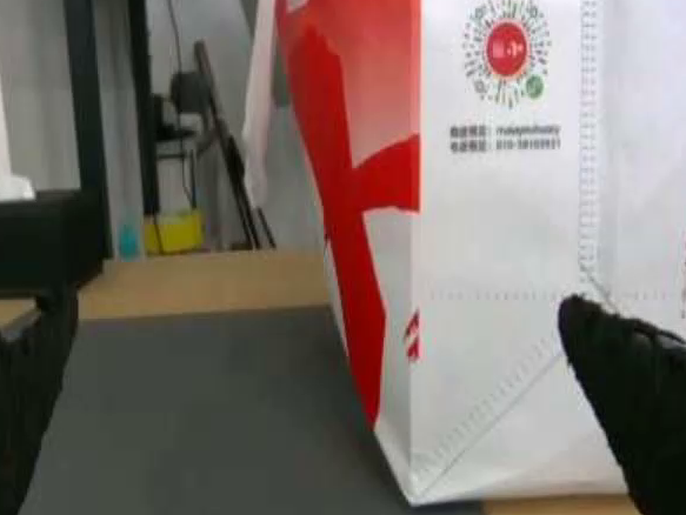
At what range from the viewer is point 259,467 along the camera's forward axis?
37.0 centimetres

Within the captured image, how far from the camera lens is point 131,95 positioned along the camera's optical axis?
4.265 feet

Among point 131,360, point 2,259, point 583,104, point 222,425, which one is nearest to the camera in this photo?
point 583,104

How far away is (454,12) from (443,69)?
0.072 feet

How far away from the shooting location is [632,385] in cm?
10.1

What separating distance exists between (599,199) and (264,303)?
0.407m

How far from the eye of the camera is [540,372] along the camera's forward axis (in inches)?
12.65

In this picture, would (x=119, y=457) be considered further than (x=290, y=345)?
No

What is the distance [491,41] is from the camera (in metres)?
0.307

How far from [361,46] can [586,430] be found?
0.201 metres

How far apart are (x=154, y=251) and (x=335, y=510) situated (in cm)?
79.9

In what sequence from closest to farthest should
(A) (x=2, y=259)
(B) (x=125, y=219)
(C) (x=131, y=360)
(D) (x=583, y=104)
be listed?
(D) (x=583, y=104) < (C) (x=131, y=360) < (A) (x=2, y=259) < (B) (x=125, y=219)

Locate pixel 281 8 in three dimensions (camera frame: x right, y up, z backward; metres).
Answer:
(-0.041, 0.120, -0.376)

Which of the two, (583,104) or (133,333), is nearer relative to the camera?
(583,104)

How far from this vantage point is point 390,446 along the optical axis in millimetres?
339

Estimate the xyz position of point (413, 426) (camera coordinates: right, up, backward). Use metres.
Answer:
(0.038, -0.071, -0.321)

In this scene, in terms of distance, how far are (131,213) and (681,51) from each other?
1117 mm

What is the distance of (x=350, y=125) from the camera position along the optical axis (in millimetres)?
332

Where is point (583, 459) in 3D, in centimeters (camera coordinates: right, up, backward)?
(13.1, -8.4, -32.9)

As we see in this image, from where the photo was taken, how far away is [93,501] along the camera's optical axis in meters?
0.334

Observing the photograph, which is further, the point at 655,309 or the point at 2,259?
the point at 2,259

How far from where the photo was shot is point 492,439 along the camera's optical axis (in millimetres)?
323

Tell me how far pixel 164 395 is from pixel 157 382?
1.01 inches
